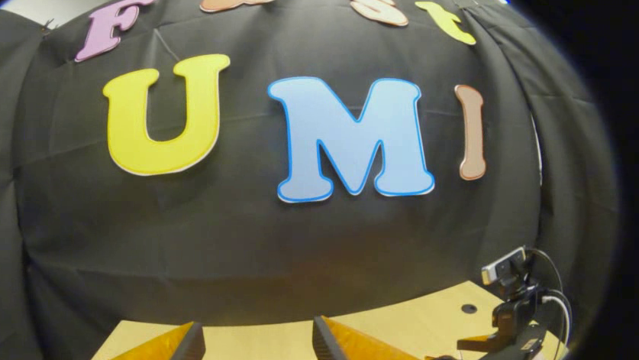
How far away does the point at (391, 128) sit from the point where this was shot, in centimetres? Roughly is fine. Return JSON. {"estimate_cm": 64}
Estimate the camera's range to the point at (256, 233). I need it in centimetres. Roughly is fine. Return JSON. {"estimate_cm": 56}
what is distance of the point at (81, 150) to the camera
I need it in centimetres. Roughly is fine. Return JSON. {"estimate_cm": 43}
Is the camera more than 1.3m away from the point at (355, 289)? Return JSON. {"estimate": false}
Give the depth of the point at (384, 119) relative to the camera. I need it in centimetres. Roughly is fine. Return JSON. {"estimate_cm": 63}
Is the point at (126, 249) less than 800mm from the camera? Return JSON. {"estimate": true}
